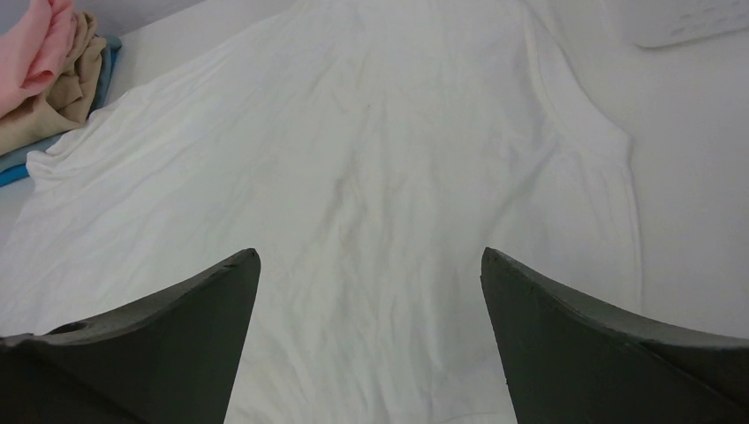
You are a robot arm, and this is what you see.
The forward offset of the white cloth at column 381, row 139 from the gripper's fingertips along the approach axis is 16.7 centimeters.
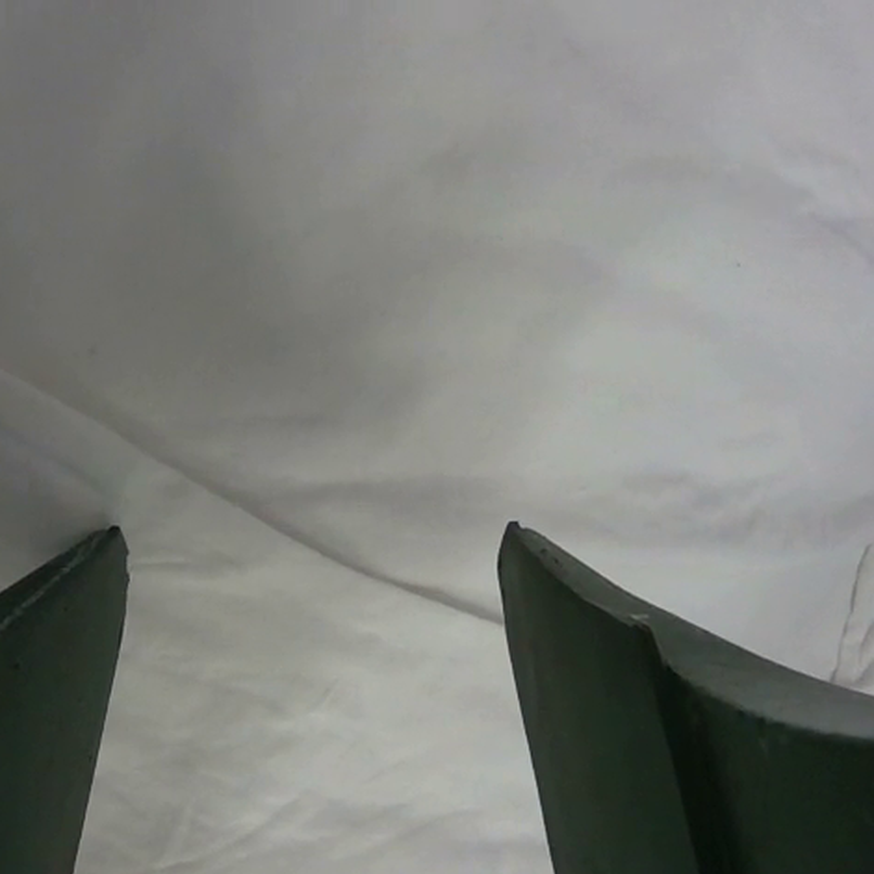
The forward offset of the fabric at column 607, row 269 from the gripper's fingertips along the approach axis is 6.9 centimeters.
